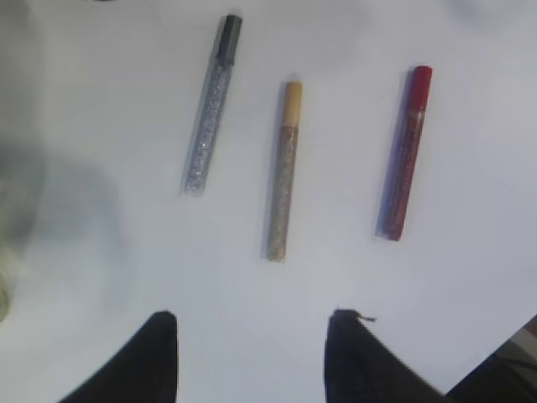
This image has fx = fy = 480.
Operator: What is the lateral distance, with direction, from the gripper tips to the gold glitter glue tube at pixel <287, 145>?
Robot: 0.028 m right.
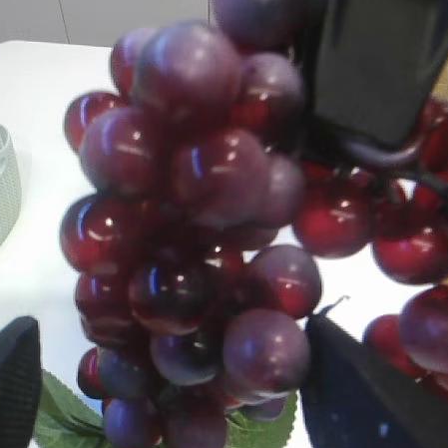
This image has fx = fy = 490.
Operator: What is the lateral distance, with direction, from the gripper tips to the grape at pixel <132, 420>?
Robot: 0.009 m left.
